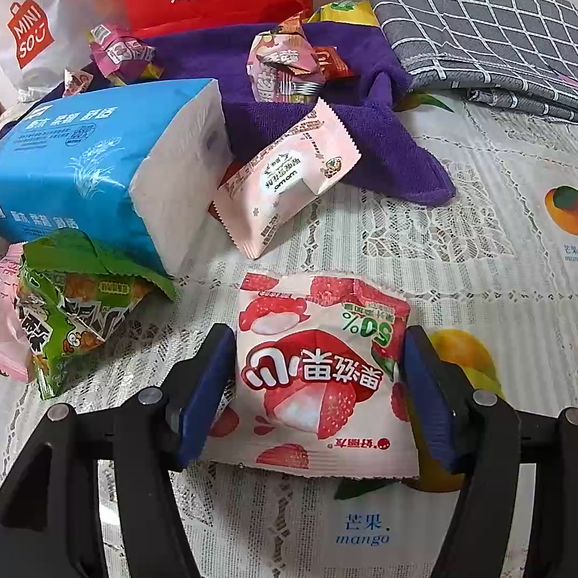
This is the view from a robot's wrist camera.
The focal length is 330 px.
Query: As seen in the photo, which lies farther from the camera: the folded grey checked cloth or the tissue pack near <96, 172>?
Result: the folded grey checked cloth
Query: Which of these two is further from the camera: the red-and-white lychee snack pack near <317, 371>, the pale pink packet?
Result: the pale pink packet
Query: Compute the depth of the green snack bag in camera coordinates. Use centimetres. A rough figure will do.
Result: 9 centimeters
